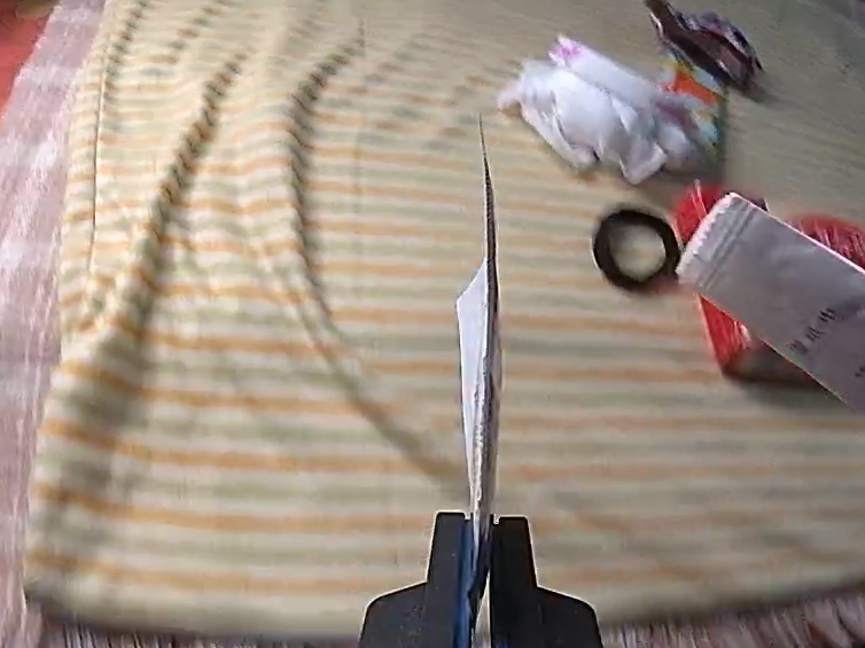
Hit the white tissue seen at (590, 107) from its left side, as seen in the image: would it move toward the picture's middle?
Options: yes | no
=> no
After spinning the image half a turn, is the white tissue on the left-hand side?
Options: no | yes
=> yes
